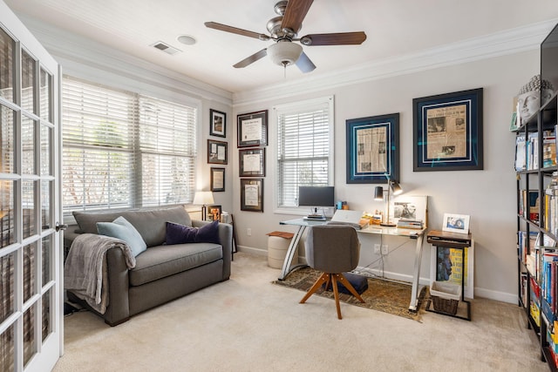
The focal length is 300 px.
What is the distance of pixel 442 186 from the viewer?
10.5ft

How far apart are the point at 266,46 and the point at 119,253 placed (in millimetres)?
2445

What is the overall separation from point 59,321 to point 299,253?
2.82 meters

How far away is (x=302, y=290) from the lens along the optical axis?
3158 millimetres

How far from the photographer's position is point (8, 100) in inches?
54.9

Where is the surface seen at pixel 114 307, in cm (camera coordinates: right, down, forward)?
(-131, 97, 237)

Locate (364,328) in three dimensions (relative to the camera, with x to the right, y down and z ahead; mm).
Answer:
(681, 1128, 2350)

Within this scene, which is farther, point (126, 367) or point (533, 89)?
point (533, 89)

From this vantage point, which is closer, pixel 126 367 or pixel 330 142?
pixel 126 367

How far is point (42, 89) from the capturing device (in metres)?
1.76

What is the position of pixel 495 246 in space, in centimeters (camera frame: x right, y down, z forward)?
(214, 60, 292)

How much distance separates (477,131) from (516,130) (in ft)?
1.34

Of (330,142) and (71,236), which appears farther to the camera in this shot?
(330,142)

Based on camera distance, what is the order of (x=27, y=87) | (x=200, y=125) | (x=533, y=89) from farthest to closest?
(x=200, y=125) → (x=533, y=89) → (x=27, y=87)

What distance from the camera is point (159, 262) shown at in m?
2.69

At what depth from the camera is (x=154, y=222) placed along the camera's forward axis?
10.9ft

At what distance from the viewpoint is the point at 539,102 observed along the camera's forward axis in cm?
217

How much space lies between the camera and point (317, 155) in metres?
4.11

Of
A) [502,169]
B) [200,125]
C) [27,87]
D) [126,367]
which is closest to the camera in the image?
[27,87]

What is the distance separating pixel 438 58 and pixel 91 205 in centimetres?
401

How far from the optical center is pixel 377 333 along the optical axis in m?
2.27

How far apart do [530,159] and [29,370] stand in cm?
343

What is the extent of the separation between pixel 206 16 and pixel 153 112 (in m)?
1.62
